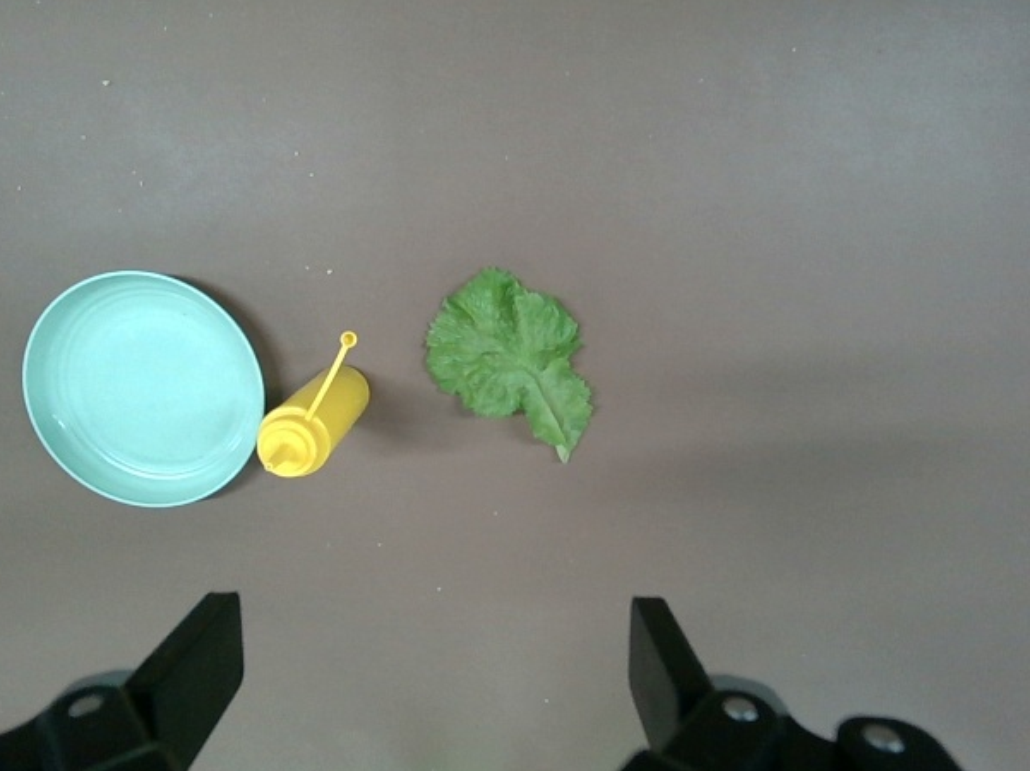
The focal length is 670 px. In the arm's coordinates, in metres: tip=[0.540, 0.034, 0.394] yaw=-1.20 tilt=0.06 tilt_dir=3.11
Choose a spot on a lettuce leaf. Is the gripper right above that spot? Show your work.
Lettuce leaf: at (503, 341)
Spot straight below the gripper: (479, 363)
Gap right in the image ≈ 0.020 m
Gap up in the image ≈ 0.018 m
Image right, in the arm's axes = (cos(yaw), sin(yaw)) = (cos(-1.20), sin(-1.20)) = (0.362, -0.932)
Image up, in the arm's axes = (-sin(yaw), cos(yaw)) = (0.932, 0.362)
Move = gap right × image right + gap up × image up = 0.020 × (0.362, -0.932) + 0.018 × (0.932, 0.362) = (0.024, -0.012) m
Goal = tip + move = (0.540, 0.034) + (0.024, -0.012) = (0.564, 0.022) m
Length of the move = √(0.024² + (-0.012)²) = 0.027 m
Lined up (within 0.02 m)? 0.027 ≥ 0.02, so no
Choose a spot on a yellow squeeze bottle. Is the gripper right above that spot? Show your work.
Yellow squeeze bottle: at (300, 432)
Spot straight below the gripper: (479, 363)
Gap right in the image ≈ -0.106 m
Gap up in the image ≈ -0.019 m
Image right, in the arm's axes = (cos(yaw), sin(yaw)) = (cos(-1.20), sin(-1.20)) = (0.362, -0.932)
Image up, in the arm's axes = (-sin(yaw), cos(yaw)) = (0.932, 0.362)
Move = gap right × image right + gap up × image up = -0.106 × (0.362, -0.932) + (-0.019) × (0.932, 0.362) = (-0.056, 0.092) m
Goal = tip + move = (0.540, 0.034) + (-0.056, 0.092) = (0.484, 0.126) m
Length of the move = √((-0.056)² + 0.092²) = 0.108 m
Lined up (within 0.02 m)? 0.108 ≥ 0.02, so no
